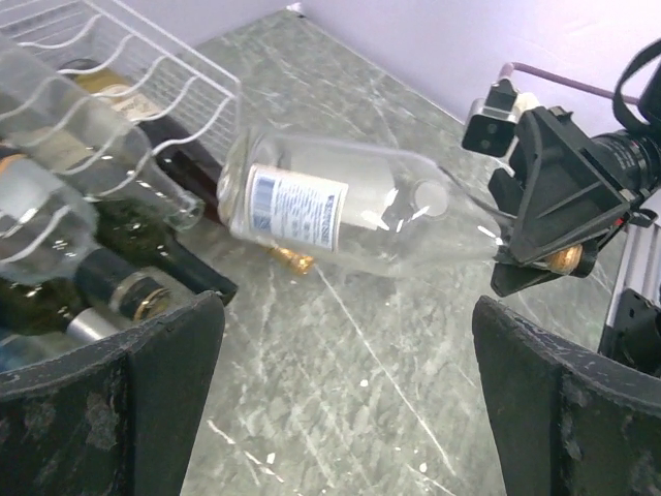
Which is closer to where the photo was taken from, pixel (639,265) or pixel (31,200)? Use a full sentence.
Of pixel (639,265) and pixel (31,200), the one in front from the camera's view is pixel (31,200).
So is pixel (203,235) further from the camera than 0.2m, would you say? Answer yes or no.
Yes
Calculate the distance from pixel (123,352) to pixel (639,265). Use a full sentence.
The real-world distance between pixel (123,352) and pixel (639,265) is approximately 0.753m.
